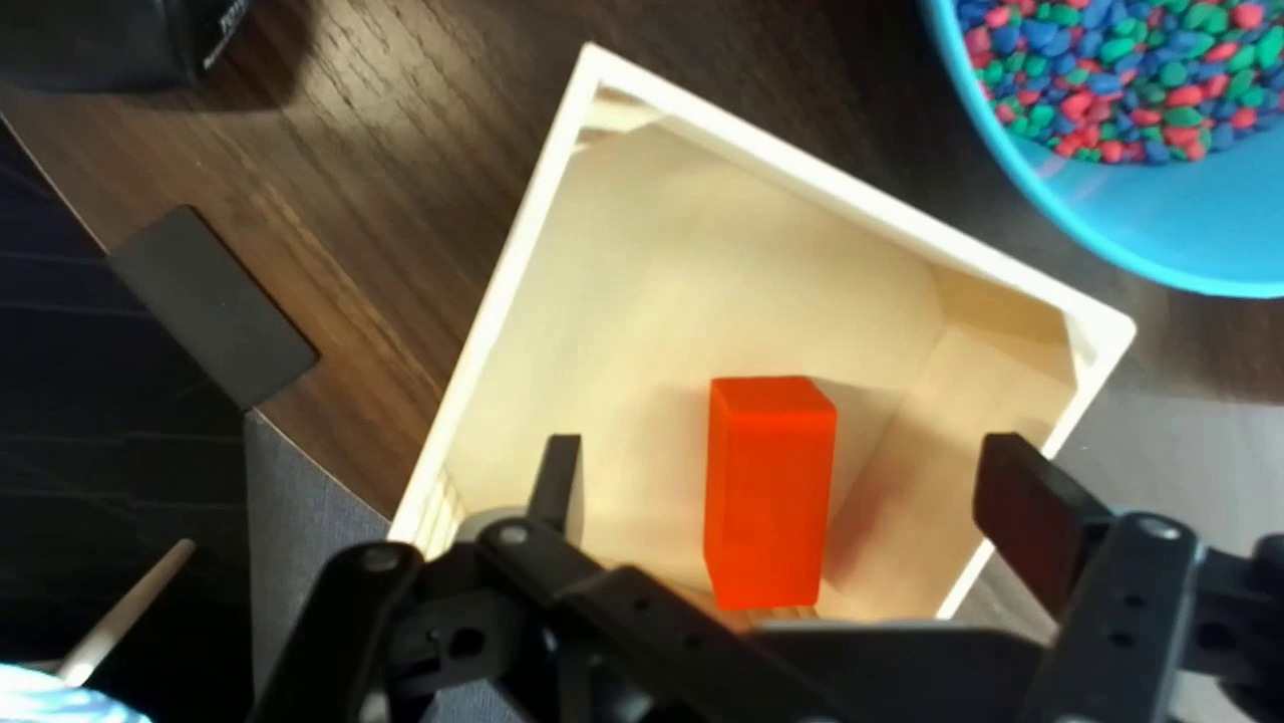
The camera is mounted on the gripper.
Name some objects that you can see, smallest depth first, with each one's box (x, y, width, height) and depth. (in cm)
1. black plastic object: [0, 0, 251, 91], 13.6 cm
2. blue bowl: [922, 0, 362, 298], 17.3 cm
3. black rectangular object: [109, 207, 208, 202], 18.7 cm
4. colorful pebble: [957, 0, 327, 166], 18.9 cm
5. orange rectangular block: [704, 377, 133, 233], 18.9 cm
6. wooden box: [390, 46, 745, 575], 20.0 cm
7. wooden stick: [56, 538, 140, 149], 104.7 cm

